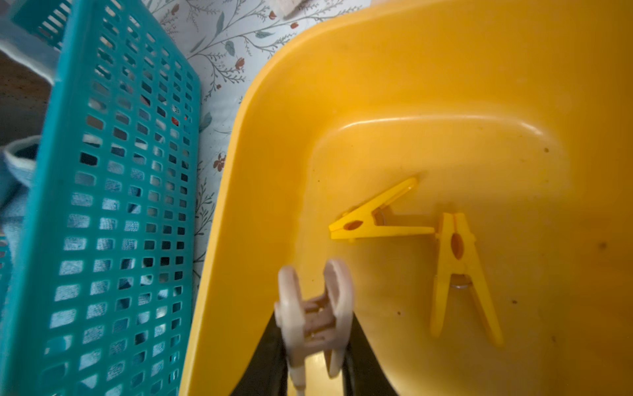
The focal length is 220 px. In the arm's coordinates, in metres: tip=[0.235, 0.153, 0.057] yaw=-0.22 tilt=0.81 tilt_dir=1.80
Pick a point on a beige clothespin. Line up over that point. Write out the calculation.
Beige clothespin: pixel (314, 309)
Going straight down, the gripper lands at: (347, 299)
Gap right in the picture ≈ 0.009 m (measured in the arm's xy plane; from this camera angle, the point appears left of the landing spot)
Gap up in the picture ≈ 0.009 m (measured in the arm's xy plane; from this camera angle, the point appears below the landing spot)
Picture right, in the arm's axes = (cos(yaw), sin(yaw)) = (cos(-0.22), sin(-0.22)) = (0.976, -0.218)
Picture up, in the arm's axes = (-sin(yaw), cos(yaw)) = (0.218, 0.976)
Move = gap right × picture right + gap up × picture up = 0.009 × (0.976, -0.218) + 0.009 × (0.218, 0.976) = (0.011, 0.007) m
Goal = tip + move = (0.235, 0.153) + (0.011, 0.007) = (0.246, 0.160) m
Distance to move = √(0.011² + 0.007²) = 0.013 m
Lined up before moving (within 0.02 m)? 0.013 < 0.02, so yes
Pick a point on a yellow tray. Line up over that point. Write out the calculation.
Yellow tray: pixel (274, 172)
Going straight down, the gripper lands at: (347, 299)
Gap right in the picture ≈ -0.031 m
Gap up in the picture ≈ 0.070 m
Picture right, in the arm's axes = (cos(yaw), sin(yaw)) = (cos(-0.22), sin(-0.22)) = (0.976, -0.218)
Picture up, in the arm's axes = (-sin(yaw), cos(yaw)) = (0.218, 0.976)
Move = gap right × picture right + gap up × picture up = -0.031 × (0.976, -0.218) + 0.070 × (0.218, 0.976) = (-0.015, 0.075) m
Goal = tip + move = (0.235, 0.153) + (-0.015, 0.075) = (0.220, 0.228) m
Distance to move = √((-0.015)² + 0.075²) = 0.076 m
Lined up before moving (within 0.02 m)? 0.076 ≥ 0.02, so no
